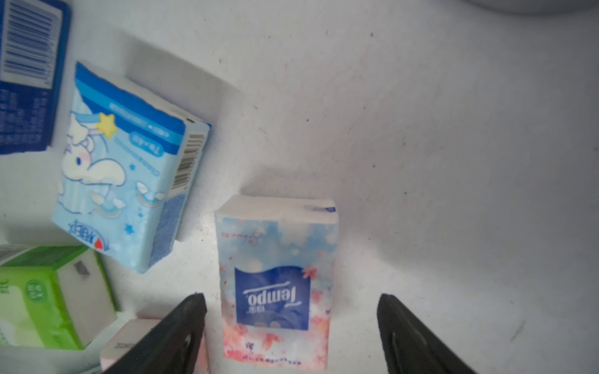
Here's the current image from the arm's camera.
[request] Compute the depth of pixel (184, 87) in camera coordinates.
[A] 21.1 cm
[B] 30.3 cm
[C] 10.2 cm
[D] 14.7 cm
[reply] [C] 10.2 cm
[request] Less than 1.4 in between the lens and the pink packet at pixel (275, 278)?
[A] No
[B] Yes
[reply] [A] No
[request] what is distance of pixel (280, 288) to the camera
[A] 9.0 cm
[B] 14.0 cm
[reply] [A] 9.0 cm
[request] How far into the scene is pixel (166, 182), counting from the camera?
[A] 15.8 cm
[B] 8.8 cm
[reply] [B] 8.8 cm
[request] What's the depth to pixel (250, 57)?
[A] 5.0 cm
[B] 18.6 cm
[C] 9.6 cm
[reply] [C] 9.6 cm
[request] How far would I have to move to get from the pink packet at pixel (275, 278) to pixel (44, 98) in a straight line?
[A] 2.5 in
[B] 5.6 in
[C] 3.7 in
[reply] [B] 5.6 in
